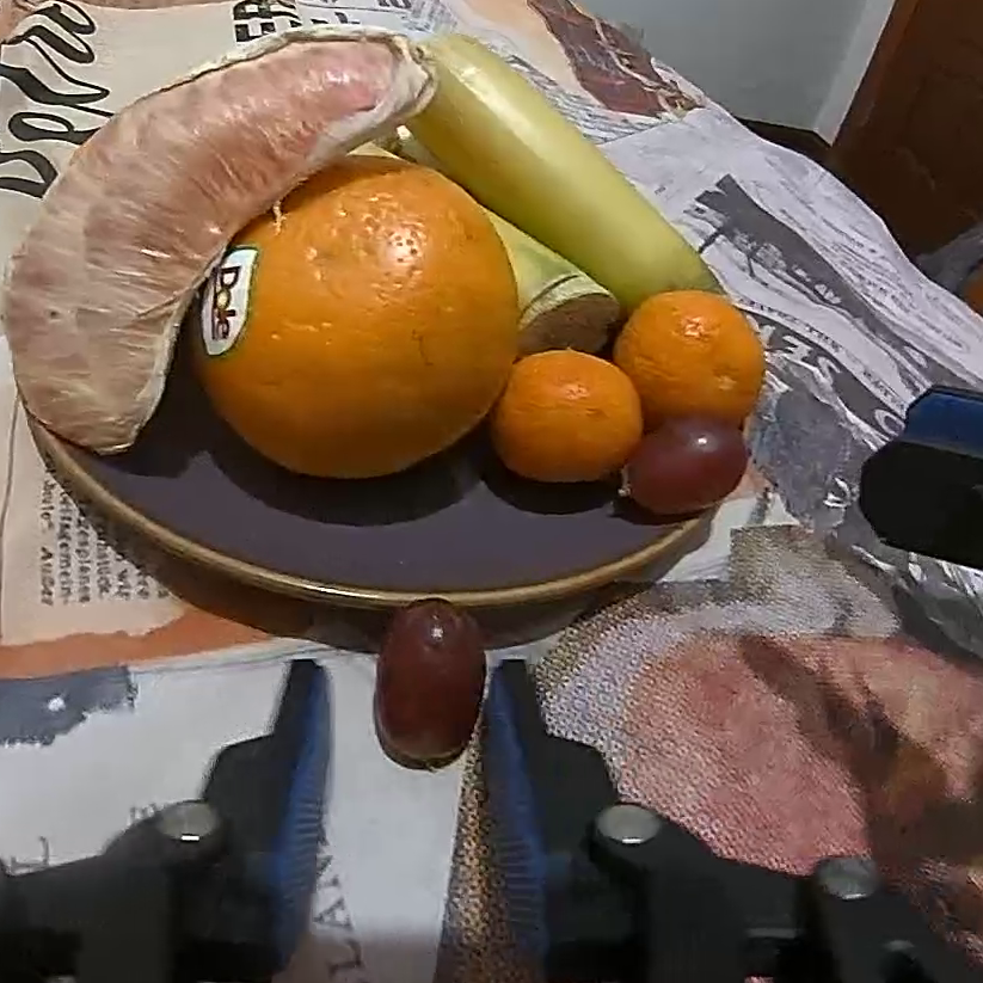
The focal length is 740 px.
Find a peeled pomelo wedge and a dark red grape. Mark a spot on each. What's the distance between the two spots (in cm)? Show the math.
Peeled pomelo wedge: pixel (157, 194), depth ≈ 12.0 cm
Dark red grape: pixel (687, 464), depth ≈ 14.4 cm
Gap across the image ≈ 11.4 cm
Depth gap = 14.4 - 12.0 = 2.4 cm
Distance = √(gap across the image² + depth gap²) = √(11.4² + 2.4²) = 11.6 cm
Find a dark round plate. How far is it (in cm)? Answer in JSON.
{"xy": [455, 528], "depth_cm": 15.3}
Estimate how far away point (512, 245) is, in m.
0.171
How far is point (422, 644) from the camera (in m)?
0.114
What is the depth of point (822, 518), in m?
0.169
